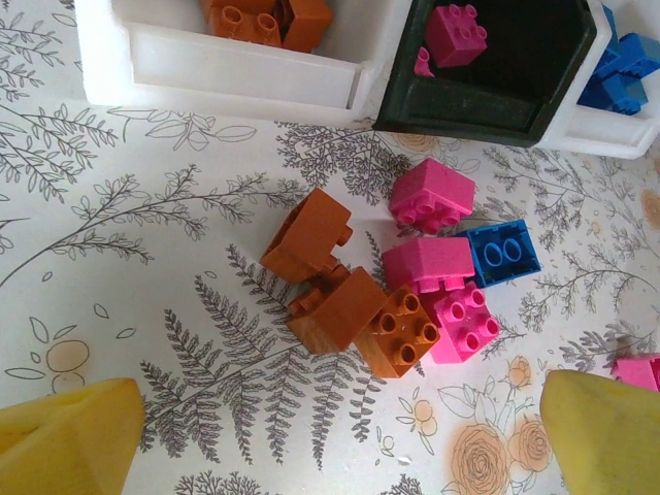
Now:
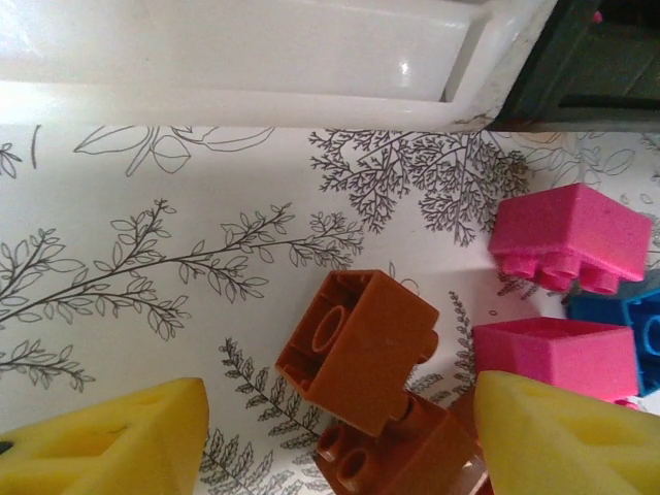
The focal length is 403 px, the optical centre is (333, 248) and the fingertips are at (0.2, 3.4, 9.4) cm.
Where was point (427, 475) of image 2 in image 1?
[349, 295]
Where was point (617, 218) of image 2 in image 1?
[452, 177]
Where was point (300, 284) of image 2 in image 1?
[273, 217]
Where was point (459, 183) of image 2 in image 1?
[367, 169]
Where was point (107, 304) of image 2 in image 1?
[162, 218]
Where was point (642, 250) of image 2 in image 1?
[469, 198]
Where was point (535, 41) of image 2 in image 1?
[388, 79]
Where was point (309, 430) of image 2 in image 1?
[281, 304]
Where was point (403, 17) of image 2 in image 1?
[322, 67]
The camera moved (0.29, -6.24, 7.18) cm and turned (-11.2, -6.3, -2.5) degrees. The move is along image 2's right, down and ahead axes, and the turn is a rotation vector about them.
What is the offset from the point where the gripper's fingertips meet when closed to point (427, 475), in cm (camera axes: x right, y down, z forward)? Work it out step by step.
In image 1: (349, 295)
Lens distortion: small
Corrected for the turn = (349, 295) rotated by (11.2, 6.3, 2.5) degrees = (393, 218)
Parallax in y = 218 - 475 = -257 px
Pixels from centre = 218 - 248 = -30 px
Depth = (focal length * move down - pixels from centre * move ahead) / parallax = (403 * (-6.24) - (-30) * 7.18) / (-257) = (-2514.72 - (-215.4)) / (-257) = -2299.32 / (-257) = 8.9 cm
Right of the camera = (x - centre x) * depth / focal length = (427 - 333) * 8.9 / 403 = 2.1 cm
Down from the camera = (y - centre y) * depth / focal length = (475 - 248) * 8.9 / 403 = 5.0 cm
Offset = (right, down, depth) - fingertips = (2.1, 5.0, 8.9) - (0.2, 3.4, 9.4) = (1.9, 1.6, -0.5) cm
Between the fingers? maybe
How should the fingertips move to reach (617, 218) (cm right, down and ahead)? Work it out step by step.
In image 1: (452, 177)
Lens distortion: small
Corrected for the turn = (452, 177) rotated by (11.2, 6.3, 2.5) degrees = (516, 94)
Parallax in y = 94 - 218 = -124 px
Pixels from centre = 94 - 248 = -154 px
Depth = (focal length * move down - pixels from centre * move ahead) / parallax = (403 * (-6.24) - (-154) * 7.18) / (-124) = (-2514.72 - (-1105.72)) / (-124) = -1409 / (-124) = 11.4 cm
Right of the camera ~ 8.2 cm
Down from the camera ~ -0.9 cm
Offset = (right, down, depth) - fingertips = (8.2, -0.9, 11.4) - (0.2, 3.4, 9.4) = (8.0, -4.3, 2.0) cm
Between the fingers? no
